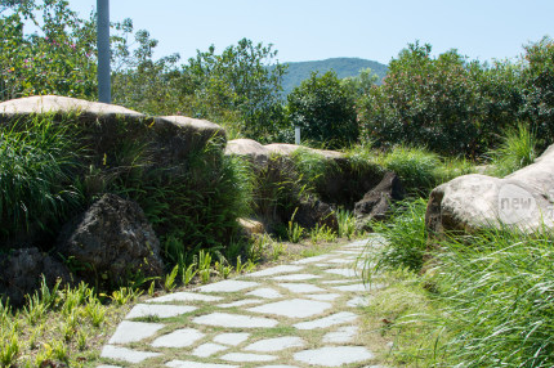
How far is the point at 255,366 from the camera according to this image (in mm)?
3696

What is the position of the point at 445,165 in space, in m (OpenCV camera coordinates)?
(2.92, -0.32, 11.58)

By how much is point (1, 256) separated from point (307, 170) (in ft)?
16.7

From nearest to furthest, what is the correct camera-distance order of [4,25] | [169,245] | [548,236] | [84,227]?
[548,236] < [84,227] < [169,245] < [4,25]

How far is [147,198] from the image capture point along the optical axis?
6.11 m

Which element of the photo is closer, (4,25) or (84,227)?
(84,227)

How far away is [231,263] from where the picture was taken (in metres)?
6.39

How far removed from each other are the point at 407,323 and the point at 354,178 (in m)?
7.15

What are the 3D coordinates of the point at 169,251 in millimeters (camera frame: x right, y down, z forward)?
(-992, 624, 6060)

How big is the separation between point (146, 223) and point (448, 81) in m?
10.3

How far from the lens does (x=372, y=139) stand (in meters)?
15.3

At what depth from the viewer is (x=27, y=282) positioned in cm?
469

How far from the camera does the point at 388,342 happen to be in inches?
157

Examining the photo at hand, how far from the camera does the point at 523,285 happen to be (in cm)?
257

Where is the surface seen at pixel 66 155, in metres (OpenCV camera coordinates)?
(-1.75, -0.24, 5.49)

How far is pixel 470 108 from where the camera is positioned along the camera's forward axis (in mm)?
14468

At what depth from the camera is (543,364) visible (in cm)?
221

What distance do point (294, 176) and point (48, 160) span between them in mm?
4128

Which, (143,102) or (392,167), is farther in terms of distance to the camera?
(143,102)

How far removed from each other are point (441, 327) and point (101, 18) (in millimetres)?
6082

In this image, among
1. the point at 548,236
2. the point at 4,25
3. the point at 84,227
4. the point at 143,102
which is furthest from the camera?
the point at 143,102

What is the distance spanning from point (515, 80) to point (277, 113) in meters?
6.89

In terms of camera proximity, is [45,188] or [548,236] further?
[45,188]
